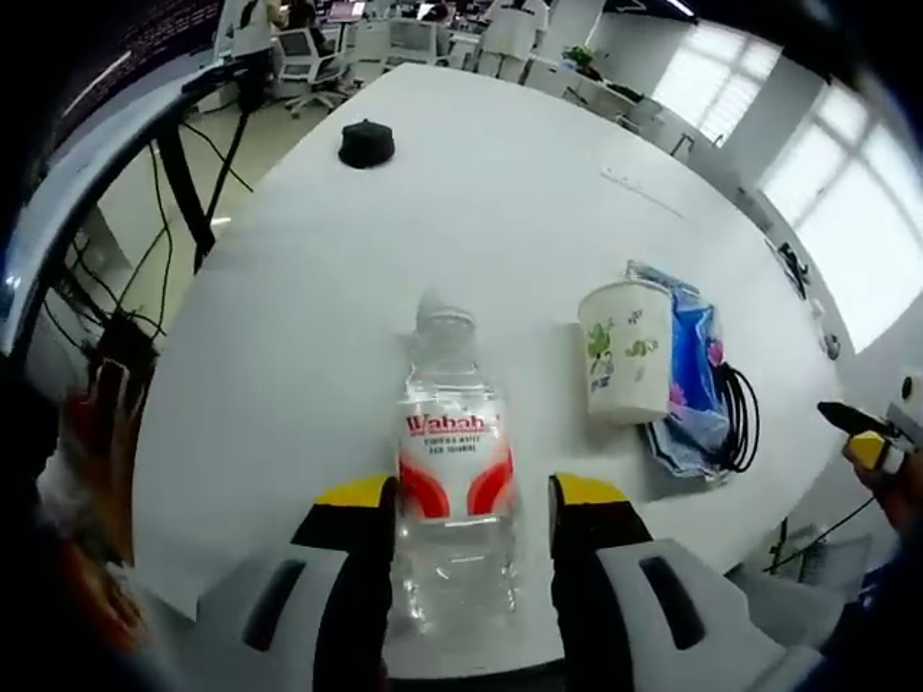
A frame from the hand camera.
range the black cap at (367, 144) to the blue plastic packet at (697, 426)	40.2 centimetres
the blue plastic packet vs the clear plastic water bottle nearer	The clear plastic water bottle
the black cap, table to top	3.4 centimetres
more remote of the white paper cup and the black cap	The black cap
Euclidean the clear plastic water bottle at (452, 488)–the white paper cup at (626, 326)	13.7 centimetres
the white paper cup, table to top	7.1 centimetres
